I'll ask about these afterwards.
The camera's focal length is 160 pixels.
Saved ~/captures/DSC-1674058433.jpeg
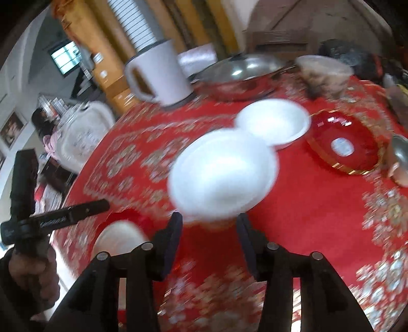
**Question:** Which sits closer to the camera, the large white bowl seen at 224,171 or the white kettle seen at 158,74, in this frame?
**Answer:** The large white bowl.

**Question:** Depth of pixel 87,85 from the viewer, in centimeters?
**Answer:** 245.2 centimeters.

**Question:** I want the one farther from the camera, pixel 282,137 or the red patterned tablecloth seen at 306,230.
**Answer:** Pixel 282,137.

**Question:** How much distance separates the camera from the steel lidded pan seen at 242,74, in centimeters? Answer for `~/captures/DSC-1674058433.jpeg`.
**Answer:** 44.1 centimeters.

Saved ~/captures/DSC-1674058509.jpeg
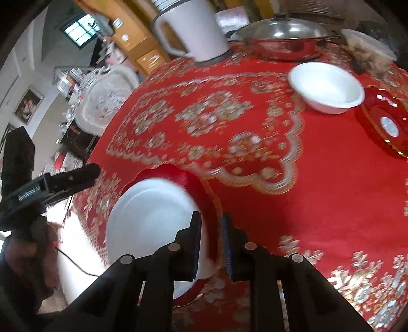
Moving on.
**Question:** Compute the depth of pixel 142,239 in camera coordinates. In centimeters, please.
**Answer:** 17.4 centimeters.

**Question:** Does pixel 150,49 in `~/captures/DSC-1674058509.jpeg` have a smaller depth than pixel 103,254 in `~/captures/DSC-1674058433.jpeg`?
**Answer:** No.

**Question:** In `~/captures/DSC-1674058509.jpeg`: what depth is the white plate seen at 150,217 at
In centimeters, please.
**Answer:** 18.4 centimeters.

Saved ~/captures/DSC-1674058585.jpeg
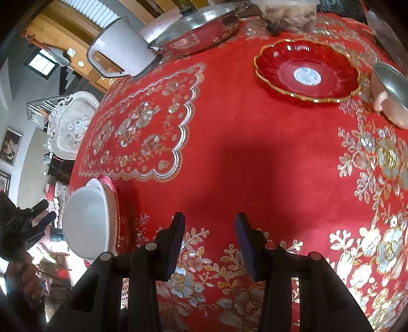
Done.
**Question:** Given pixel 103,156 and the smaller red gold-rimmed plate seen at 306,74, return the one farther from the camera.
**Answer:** Pixel 103,156.

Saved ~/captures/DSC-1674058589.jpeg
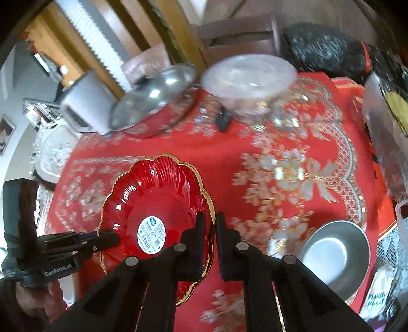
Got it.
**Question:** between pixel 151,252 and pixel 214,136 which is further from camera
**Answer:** Pixel 214,136.

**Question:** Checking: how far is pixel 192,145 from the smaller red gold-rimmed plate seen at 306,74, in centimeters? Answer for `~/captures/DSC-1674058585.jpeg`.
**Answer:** 21.1 centimeters.

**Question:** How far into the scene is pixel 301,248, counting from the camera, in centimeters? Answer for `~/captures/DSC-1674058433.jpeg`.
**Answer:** 16.0 centimeters.

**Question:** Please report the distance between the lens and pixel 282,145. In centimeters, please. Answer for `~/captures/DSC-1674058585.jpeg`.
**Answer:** 16.2 centimeters.

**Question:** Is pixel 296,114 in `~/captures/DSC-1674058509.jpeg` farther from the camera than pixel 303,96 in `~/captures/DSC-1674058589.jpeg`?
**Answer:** No.

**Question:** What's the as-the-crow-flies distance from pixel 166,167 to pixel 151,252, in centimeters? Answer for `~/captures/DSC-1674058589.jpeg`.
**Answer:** 9.8 centimeters.

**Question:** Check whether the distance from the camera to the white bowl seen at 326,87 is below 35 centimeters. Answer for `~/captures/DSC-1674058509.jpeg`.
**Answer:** Yes.

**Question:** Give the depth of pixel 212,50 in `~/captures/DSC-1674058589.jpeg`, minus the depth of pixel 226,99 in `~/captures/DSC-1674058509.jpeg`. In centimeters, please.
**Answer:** 28.7 centimeters.

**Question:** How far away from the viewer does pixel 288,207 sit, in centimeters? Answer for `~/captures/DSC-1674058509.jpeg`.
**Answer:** 16.9 centimeters.

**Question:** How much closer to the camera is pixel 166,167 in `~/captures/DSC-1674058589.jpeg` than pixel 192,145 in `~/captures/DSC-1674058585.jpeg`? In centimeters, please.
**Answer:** 4.6 centimeters.

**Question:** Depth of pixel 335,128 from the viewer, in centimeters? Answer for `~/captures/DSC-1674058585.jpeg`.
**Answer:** 13.3 centimeters.

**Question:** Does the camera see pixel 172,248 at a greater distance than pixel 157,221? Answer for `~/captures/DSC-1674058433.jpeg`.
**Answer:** No.

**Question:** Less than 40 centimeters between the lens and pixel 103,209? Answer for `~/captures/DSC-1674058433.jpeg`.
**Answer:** Yes.

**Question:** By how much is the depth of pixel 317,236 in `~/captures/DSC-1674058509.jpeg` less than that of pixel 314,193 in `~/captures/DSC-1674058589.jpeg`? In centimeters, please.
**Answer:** 4.8 centimeters.

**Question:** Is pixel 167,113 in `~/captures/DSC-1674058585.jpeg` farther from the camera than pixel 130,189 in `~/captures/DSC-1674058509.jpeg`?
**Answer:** Yes.

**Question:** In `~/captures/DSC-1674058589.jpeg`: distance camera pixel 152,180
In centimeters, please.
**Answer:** 18.8 centimeters.

